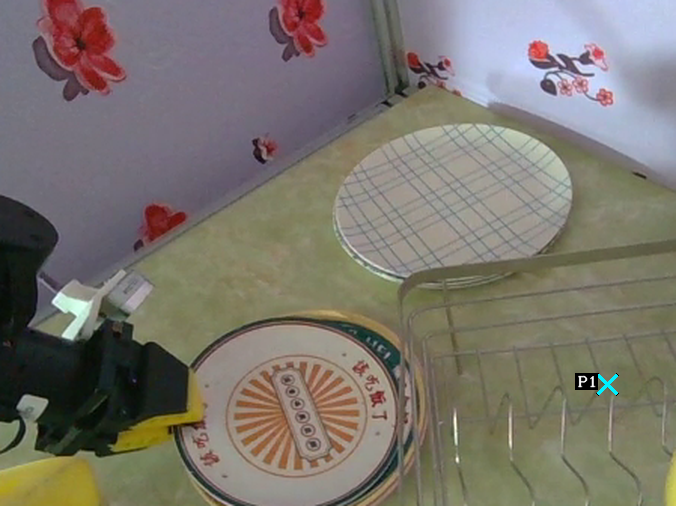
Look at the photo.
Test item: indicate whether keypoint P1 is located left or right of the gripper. right
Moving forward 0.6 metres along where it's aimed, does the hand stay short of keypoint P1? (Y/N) N
